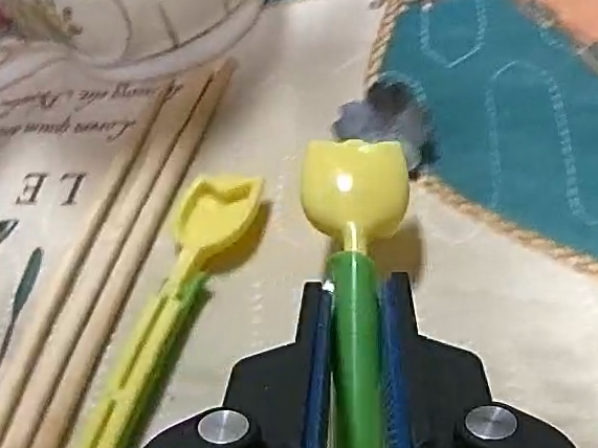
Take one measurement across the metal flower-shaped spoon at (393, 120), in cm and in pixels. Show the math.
True size ≈ 2.8 cm
Opposite edges: (353, 100), (436, 143)
Size in pixels = sqrt((436 - 353)^2 + (143 - 100)^2) = 93 px
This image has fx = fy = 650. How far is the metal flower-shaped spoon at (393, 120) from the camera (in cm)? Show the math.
Distance from the camera = focal length * true size / size in pixels = 650 * 2.8 / 93 = 19.6 cm
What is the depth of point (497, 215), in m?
0.15
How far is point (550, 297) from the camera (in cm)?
13.7
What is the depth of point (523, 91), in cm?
18.2
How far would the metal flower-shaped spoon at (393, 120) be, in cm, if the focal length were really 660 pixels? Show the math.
Distance from the camera = focal length * true size / size in pixels = 660 * 2.8 / 93 = 19.9 cm
